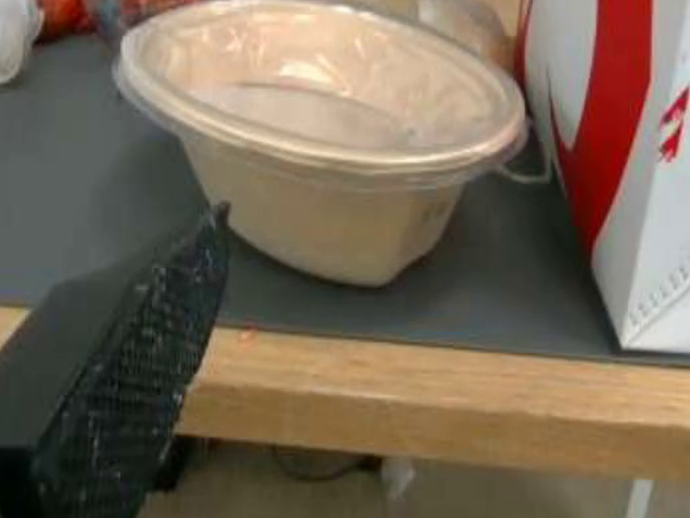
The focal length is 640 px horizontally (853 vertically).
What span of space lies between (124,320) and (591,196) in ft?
0.770

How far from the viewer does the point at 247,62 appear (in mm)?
380

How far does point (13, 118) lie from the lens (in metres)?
0.448

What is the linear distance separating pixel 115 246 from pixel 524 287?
0.654ft

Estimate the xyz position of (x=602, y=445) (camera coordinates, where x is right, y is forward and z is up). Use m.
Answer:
(0.094, 0.226, -0.051)

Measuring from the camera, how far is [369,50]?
37.3cm

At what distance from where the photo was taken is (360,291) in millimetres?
290

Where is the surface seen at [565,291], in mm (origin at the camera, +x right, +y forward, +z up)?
(100, 282, -11)

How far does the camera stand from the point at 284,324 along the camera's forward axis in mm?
277

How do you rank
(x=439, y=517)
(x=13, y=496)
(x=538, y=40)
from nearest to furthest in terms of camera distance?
1. (x=13, y=496)
2. (x=538, y=40)
3. (x=439, y=517)

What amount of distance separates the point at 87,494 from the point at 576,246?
0.887ft

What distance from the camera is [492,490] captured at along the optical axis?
4.237 feet

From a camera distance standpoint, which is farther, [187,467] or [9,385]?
[187,467]

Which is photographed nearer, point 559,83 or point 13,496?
point 13,496

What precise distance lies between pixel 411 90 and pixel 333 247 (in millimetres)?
112

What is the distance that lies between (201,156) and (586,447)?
0.179 metres

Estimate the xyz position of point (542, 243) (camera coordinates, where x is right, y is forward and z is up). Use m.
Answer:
(0.100, 0.314, 0.006)

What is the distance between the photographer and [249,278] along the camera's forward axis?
30.2 centimetres

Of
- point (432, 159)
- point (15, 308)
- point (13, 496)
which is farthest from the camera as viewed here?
point (15, 308)

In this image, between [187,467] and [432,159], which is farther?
[187,467]

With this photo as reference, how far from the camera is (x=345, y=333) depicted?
26.9 cm

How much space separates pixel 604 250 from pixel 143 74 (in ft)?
0.678

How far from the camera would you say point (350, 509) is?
4.191ft
